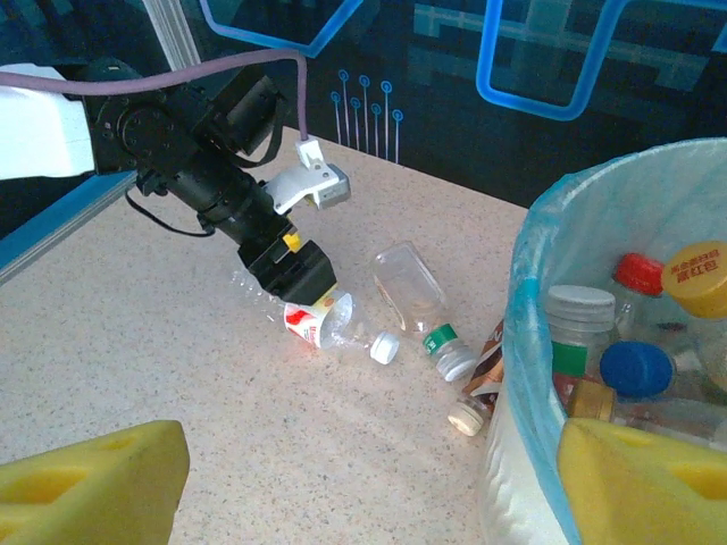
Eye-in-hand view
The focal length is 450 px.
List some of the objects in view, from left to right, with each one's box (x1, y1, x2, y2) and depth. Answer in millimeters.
- clear plastic bottle: [373, 242, 477, 382], 506 mm
- clear plastic bottle: [448, 320, 504, 436], 430 mm
- white trash bin: [479, 139, 727, 545], 264 mm
- clear plastic bottle: [545, 285, 615, 380], 254 mm
- yellow bottle cap: [567, 379, 616, 421], 228 mm
- clear plastic bottle: [568, 380, 727, 451], 210 mm
- blue bottle cap: [600, 342, 674, 397], 239 mm
- clear plastic bottle: [600, 341, 710, 402], 238 mm
- clear plastic bottle: [608, 253, 663, 341], 285 mm
- red bottle cap: [613, 253, 665, 296], 284 mm
- yellow bottle cap: [662, 241, 727, 319], 183 mm

